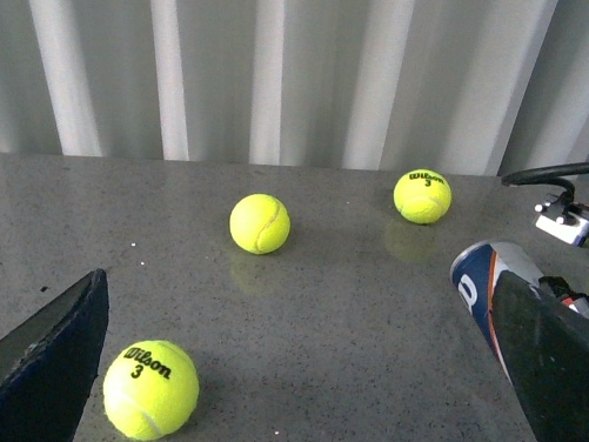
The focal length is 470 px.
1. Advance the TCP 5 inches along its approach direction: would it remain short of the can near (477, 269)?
Yep
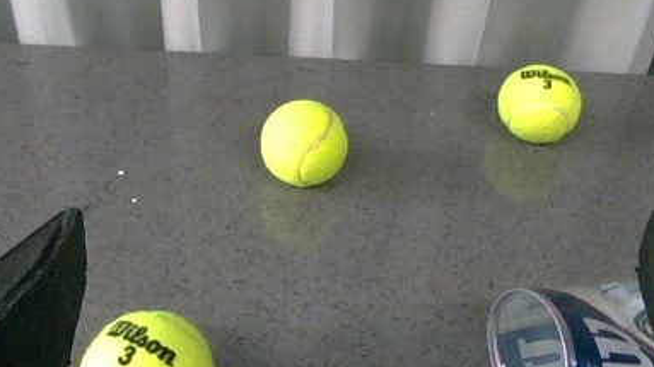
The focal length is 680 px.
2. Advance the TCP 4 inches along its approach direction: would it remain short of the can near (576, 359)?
Yep
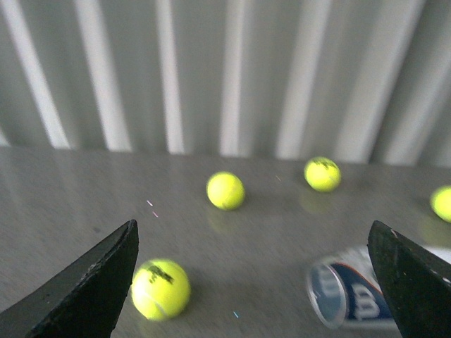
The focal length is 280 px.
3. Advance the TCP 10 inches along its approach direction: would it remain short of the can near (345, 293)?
Nope
